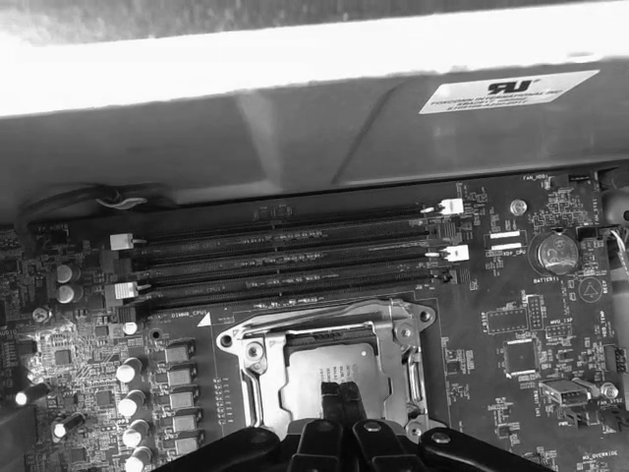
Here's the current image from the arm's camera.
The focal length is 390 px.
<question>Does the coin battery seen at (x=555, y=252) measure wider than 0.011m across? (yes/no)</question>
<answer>yes</answer>
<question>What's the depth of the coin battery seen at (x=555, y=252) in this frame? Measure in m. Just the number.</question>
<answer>0.187</answer>
